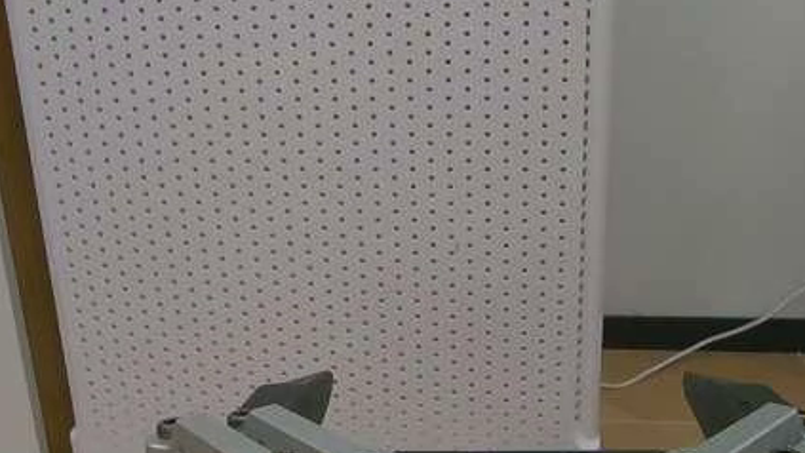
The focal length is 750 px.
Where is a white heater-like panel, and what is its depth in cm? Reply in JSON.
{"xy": [297, 92], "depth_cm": 68.1}
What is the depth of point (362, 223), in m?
0.71
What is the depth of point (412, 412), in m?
0.76
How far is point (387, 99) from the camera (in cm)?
67.7
